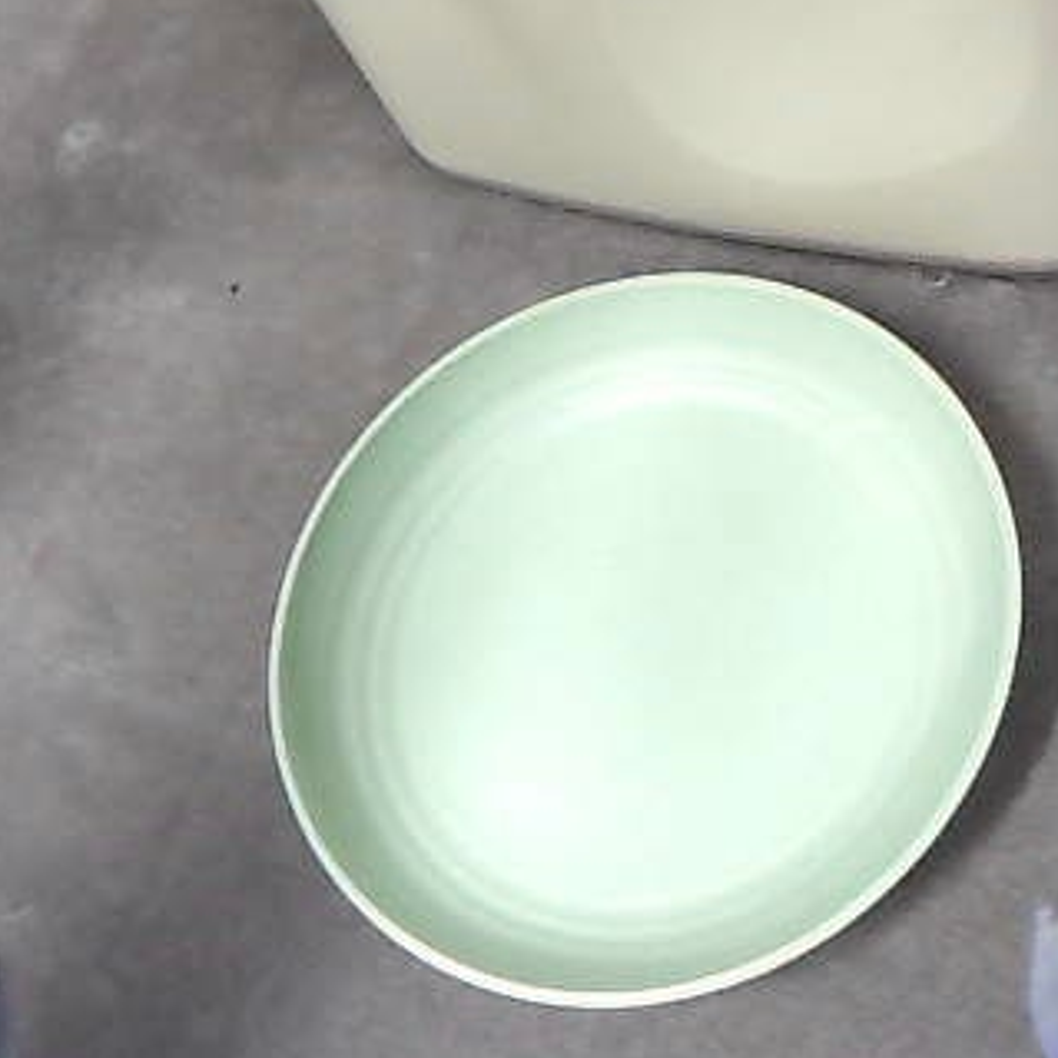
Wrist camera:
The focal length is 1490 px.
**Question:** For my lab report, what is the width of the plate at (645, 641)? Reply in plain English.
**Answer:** From the image, the width of the plate at (645, 641) is estimated at 19.6 centimetres.

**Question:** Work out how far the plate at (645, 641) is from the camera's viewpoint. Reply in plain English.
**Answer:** Measured from the camera, the plate at (645, 641) is 39.8 centimetres away.

